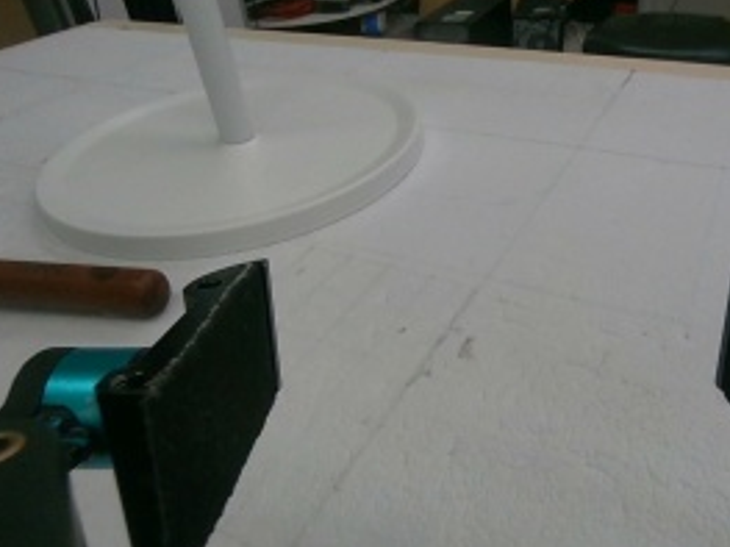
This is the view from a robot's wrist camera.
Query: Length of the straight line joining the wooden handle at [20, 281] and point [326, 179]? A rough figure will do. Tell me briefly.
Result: Straight-line distance, the wooden handle at [20, 281] to point [326, 179]: 13cm.
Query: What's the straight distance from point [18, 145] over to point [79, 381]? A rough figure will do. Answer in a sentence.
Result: The straight-line distance between point [18, 145] and point [79, 381] is 40cm.
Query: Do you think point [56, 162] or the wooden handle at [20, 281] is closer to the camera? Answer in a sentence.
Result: Comparing point [56, 162] with the wooden handle at [20, 281], the nearer to the camera is the wooden handle at [20, 281].
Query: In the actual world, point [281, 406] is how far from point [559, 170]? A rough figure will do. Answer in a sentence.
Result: A straight line from point [281, 406] to point [559, 170] would be 19cm long.
